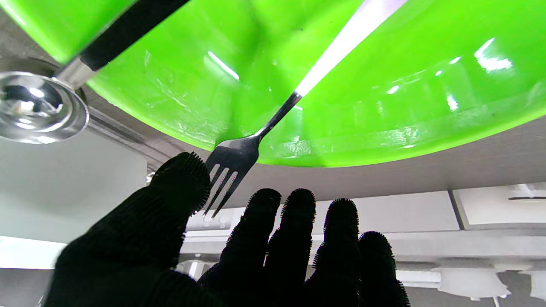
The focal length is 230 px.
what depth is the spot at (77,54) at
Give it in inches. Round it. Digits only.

3

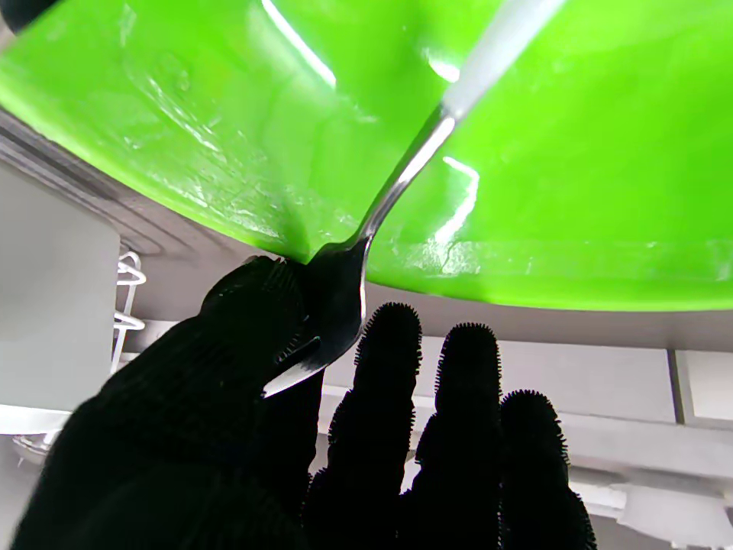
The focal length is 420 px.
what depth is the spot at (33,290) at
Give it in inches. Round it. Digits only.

6

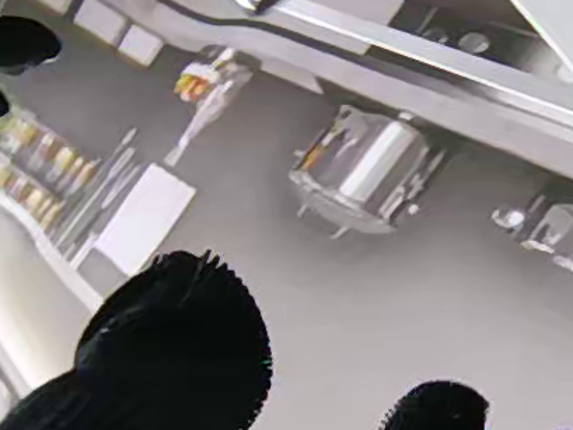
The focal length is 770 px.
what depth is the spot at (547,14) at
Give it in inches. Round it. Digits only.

6

